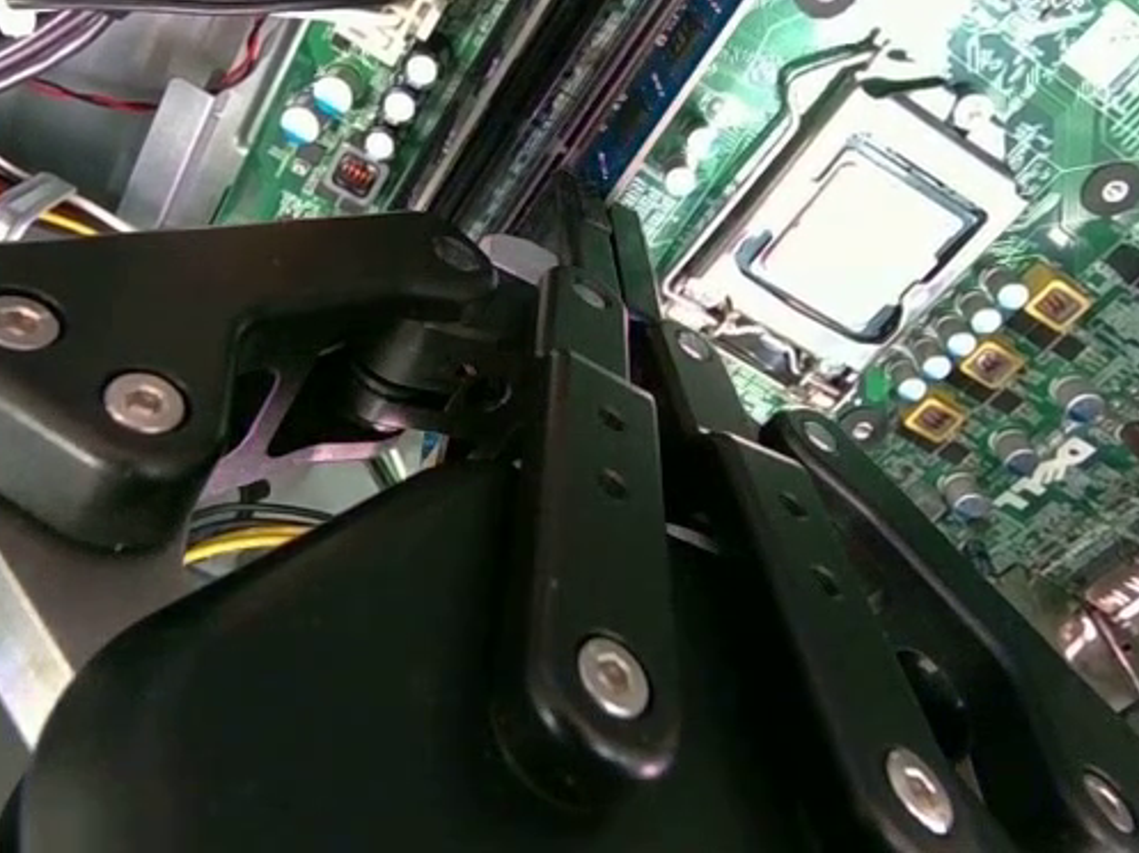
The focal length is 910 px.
How wide is the processor socket, for grasping purposes? Tell me briefly.
=> Roughly 6.0 cm.
How far away does the processor socket sit from the point where this was shot? Tell me briefly.
=> Approximately 18.3 cm.
